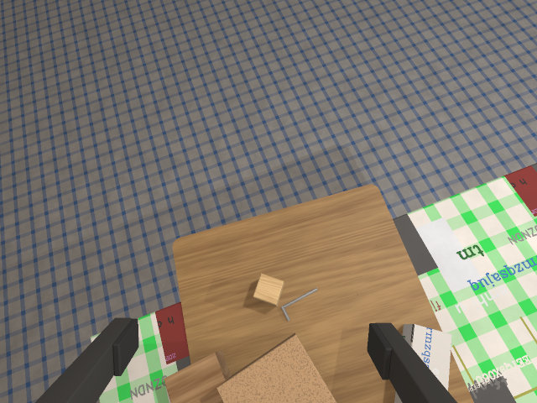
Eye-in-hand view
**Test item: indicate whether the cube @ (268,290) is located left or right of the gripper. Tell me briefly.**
right

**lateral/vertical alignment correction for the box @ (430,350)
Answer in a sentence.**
Move 0.20 metres to the right and 0.16 metres down to align with the box @ (430,350).

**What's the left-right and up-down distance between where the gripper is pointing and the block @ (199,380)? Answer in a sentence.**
Move the gripper 0.07 metres to the left and 0.20 metres down.

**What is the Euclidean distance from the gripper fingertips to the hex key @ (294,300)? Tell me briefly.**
0.33 metres in a straight line.

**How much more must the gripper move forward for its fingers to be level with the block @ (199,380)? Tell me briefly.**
0.23 metres more.

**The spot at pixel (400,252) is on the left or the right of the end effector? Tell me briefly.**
The spot at pixel (400,252)? right.

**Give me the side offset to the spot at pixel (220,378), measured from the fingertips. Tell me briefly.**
For the spot at pixel (220,378): 0.05 metres to the left.

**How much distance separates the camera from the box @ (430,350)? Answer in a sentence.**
Its depth is about 0.37 metres.

